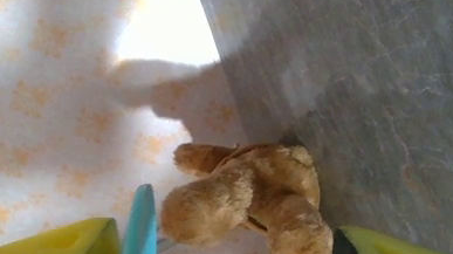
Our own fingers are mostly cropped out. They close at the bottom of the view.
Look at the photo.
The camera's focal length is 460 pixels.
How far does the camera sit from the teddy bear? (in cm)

48.5 cm, roughly.

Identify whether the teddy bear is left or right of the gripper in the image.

The answer is right.

